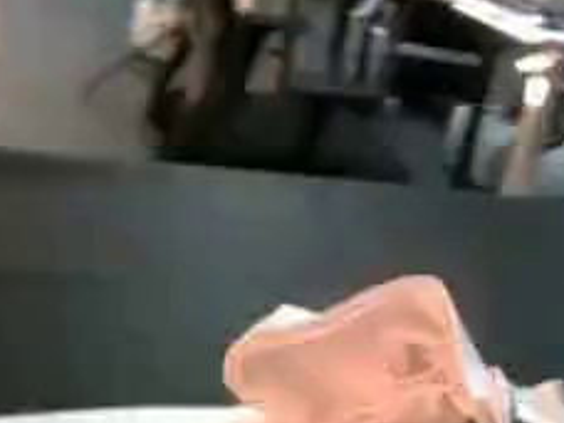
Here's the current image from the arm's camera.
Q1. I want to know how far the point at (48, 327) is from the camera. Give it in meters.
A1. 0.423 meters

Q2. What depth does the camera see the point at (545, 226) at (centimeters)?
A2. 63.0 centimeters

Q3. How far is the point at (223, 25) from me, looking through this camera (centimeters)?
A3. 158.7 centimeters

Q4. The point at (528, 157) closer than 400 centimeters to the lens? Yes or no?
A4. Yes

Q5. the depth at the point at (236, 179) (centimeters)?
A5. 62.7 centimeters

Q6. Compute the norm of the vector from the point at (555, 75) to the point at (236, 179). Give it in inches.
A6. 55.9 inches

